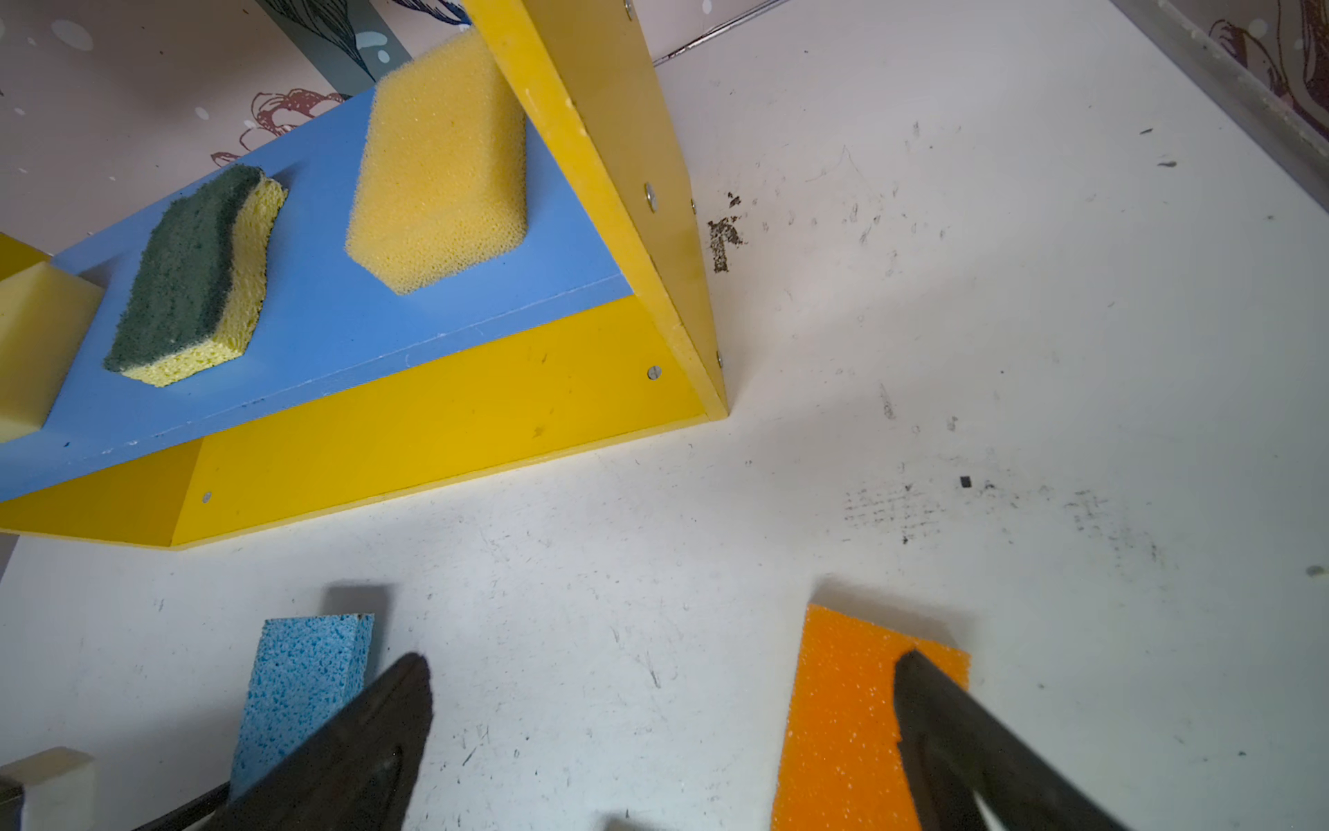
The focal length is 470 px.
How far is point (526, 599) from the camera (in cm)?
29.5
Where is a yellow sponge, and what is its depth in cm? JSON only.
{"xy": [440, 192], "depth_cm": 18.0}
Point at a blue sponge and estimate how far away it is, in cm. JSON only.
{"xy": [311, 659], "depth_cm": 29.5}
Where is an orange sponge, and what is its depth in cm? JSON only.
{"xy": [842, 786], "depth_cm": 19.7}
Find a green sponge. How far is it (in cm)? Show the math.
Location: (201, 284)
Edges: (164, 385), (244, 166)
Size in the image = √((244 - 164)² + (385 - 166)²) = 233 px
Real size ≈ 11.9 cm
Distance from the camera = focal length × real size / size in the image = 470 × 11.9 / 233 = 24.0 cm
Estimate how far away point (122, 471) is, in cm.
39.0
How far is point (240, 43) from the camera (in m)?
0.42
